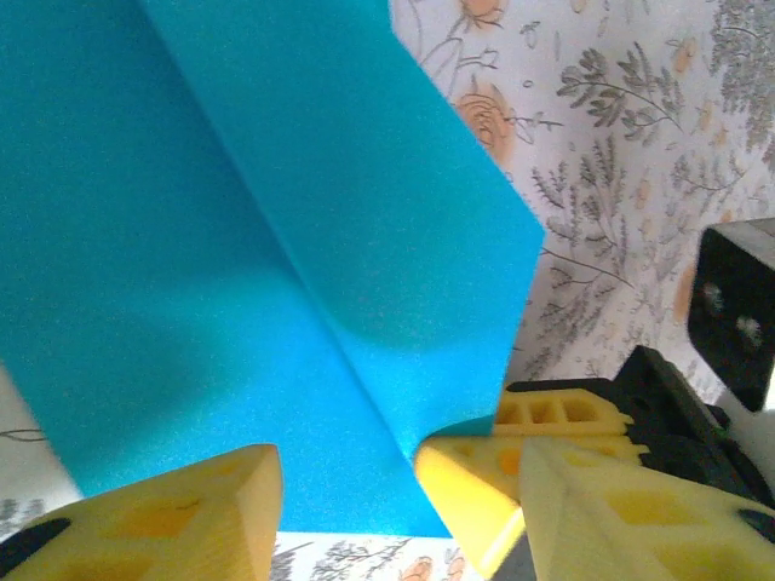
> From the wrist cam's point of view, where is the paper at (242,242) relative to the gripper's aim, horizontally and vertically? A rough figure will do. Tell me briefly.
Move the gripper 3cm left and 4cm up.
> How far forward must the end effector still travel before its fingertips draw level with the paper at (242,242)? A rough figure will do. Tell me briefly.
3cm or so.
